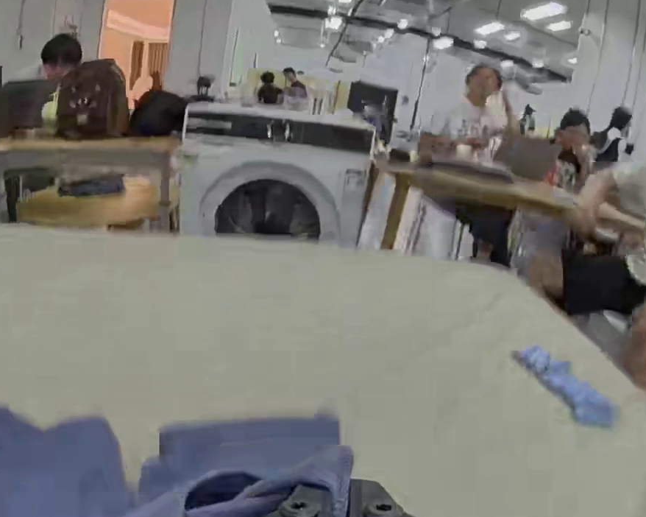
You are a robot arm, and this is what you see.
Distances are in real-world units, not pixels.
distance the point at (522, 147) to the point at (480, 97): 0.63 metres
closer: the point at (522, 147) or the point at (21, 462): the point at (21, 462)
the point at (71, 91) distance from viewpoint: 1.11 metres
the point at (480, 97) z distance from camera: 2.06 metres
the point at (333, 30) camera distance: 6.82 metres
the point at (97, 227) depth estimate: 1.33 metres
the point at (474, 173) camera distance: 1.31 metres
